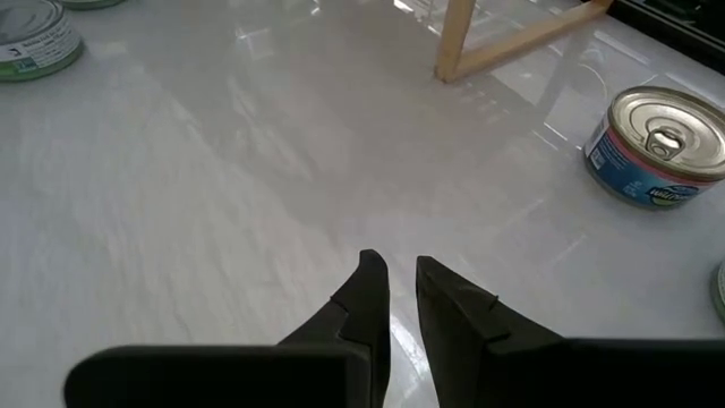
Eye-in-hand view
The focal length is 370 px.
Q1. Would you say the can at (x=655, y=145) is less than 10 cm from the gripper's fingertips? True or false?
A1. False.

